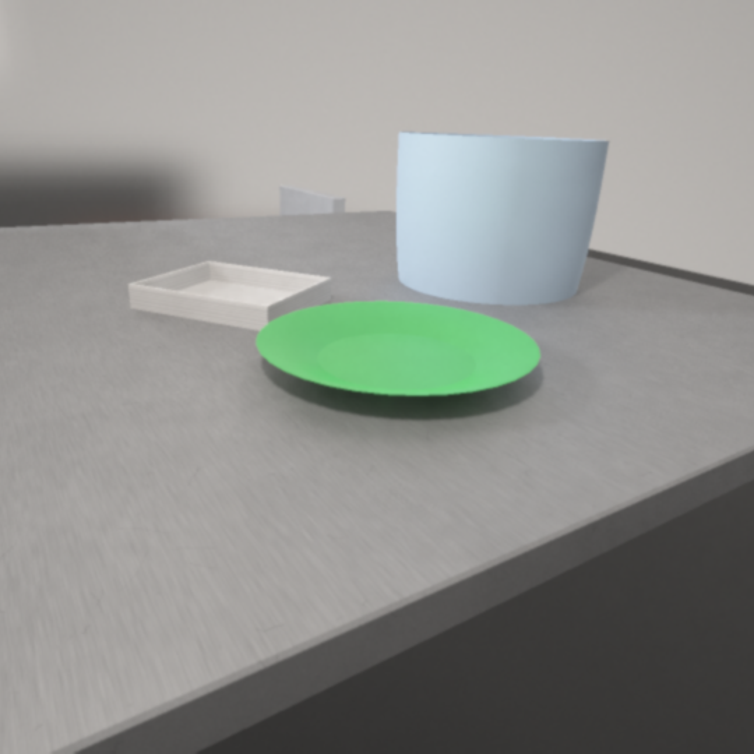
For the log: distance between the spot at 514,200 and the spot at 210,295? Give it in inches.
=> 14 inches
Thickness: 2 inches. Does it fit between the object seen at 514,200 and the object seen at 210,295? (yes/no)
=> yes
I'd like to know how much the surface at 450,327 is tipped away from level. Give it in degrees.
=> 21 deg
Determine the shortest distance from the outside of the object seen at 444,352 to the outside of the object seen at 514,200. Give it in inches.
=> 4 inches
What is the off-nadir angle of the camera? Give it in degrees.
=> 68 deg
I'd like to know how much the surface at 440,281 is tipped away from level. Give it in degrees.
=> 83 deg
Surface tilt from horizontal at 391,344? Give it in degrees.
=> 0 deg
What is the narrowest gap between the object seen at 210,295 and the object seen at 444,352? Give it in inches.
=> 1 inch
